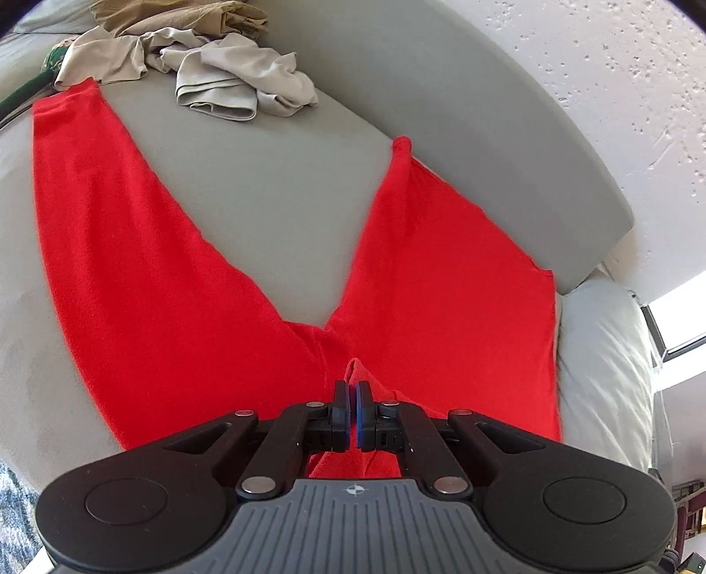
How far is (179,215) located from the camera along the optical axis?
21.3 cm

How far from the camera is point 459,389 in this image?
0.990 feet

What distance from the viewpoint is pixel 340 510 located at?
52 mm

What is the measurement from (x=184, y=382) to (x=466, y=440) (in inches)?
6.09

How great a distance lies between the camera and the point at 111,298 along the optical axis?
0.524ft

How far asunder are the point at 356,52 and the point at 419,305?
17.05 inches

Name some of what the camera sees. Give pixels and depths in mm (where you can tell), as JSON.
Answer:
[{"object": "red garment", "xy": [146, 282], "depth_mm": 179}, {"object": "textured white wall", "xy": [595, 66]}, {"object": "grey sofa seat", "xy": [247, 186], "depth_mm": 273}]

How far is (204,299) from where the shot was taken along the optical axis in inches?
7.75

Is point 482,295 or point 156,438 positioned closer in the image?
point 156,438

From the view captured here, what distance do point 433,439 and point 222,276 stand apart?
180 millimetres

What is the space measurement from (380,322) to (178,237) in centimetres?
17.7

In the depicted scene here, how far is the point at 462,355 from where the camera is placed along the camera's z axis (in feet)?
1.073

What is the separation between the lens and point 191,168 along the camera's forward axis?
0.811 feet

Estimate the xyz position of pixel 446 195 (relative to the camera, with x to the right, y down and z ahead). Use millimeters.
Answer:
(132, -167, 451)

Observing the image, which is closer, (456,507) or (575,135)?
(456,507)

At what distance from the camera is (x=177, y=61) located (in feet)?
0.869

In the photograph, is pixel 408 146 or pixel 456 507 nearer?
pixel 456 507

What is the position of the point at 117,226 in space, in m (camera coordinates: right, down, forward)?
(-0.169, -0.058, 0.181)
